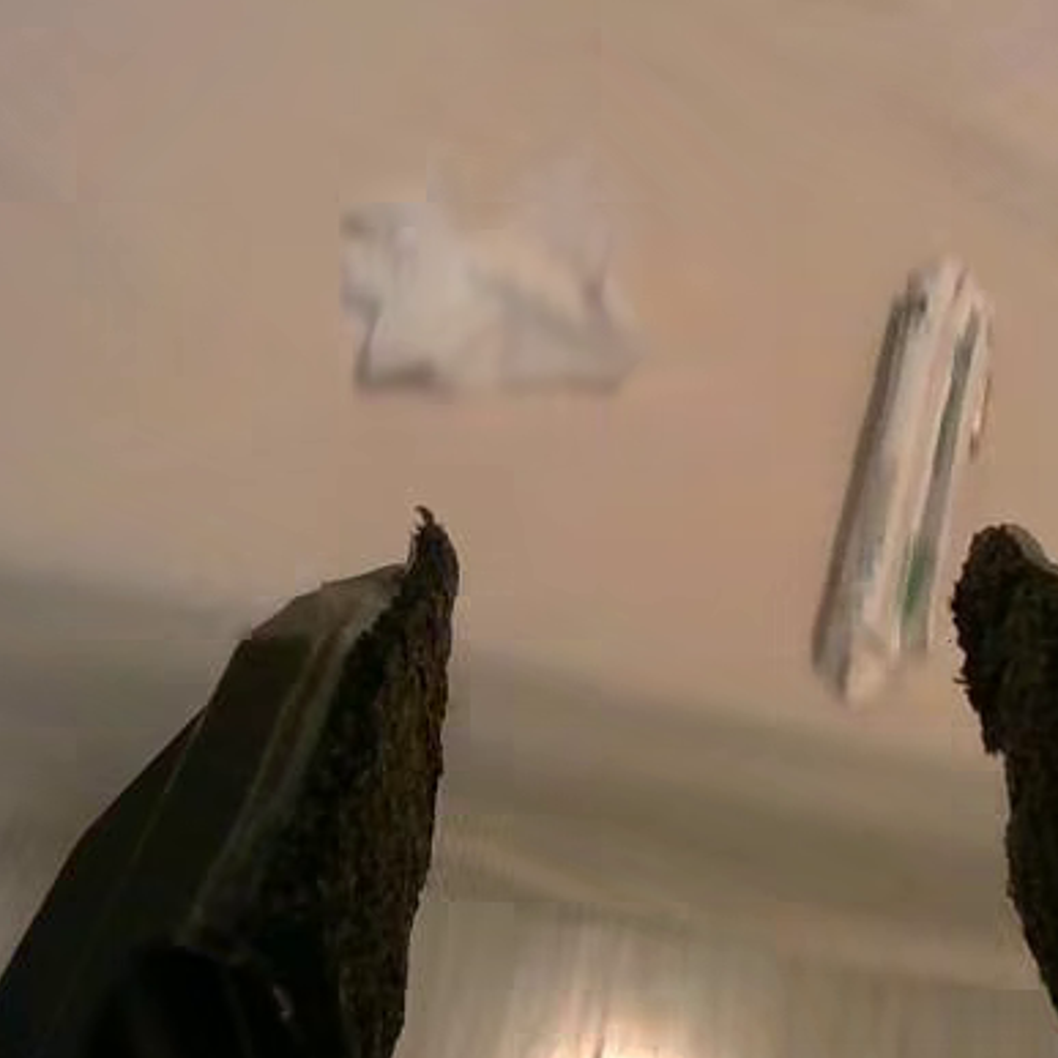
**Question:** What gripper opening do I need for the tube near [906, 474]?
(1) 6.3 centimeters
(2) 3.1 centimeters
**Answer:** (2)

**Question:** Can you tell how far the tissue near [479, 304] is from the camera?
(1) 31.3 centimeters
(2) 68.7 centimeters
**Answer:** (1)

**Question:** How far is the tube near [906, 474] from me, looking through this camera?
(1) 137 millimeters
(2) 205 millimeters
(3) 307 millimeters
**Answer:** (3)

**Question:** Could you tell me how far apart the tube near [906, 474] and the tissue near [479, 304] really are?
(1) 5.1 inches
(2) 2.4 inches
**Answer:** (1)

